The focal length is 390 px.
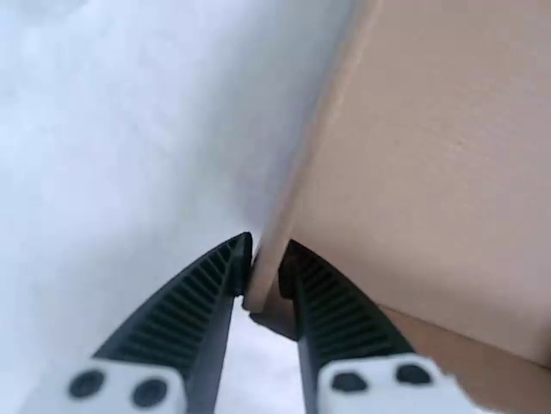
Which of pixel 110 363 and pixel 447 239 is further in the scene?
pixel 447 239

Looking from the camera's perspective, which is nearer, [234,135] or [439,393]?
[439,393]

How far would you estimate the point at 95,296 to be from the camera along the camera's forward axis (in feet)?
0.593

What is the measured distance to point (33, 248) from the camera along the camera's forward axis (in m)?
0.179

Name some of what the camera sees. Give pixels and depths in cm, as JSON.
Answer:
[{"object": "cardboard box", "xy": [430, 172], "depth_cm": 18.2}]

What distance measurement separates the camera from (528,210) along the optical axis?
0.186m

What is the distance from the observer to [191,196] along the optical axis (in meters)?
0.178

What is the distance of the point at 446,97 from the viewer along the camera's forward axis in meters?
0.179

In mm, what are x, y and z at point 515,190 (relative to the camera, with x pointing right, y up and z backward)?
(110, 8, -185)

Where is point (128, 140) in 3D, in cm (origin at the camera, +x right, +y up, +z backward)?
(-7.0, 3.0, -17.7)

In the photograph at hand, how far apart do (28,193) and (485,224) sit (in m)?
0.214

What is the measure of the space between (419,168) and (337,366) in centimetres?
12.6

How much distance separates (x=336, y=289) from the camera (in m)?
0.110

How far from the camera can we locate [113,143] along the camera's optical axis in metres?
0.177

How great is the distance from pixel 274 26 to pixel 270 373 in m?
0.160

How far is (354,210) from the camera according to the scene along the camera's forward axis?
0.585 ft

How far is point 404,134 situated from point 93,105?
14.3 cm
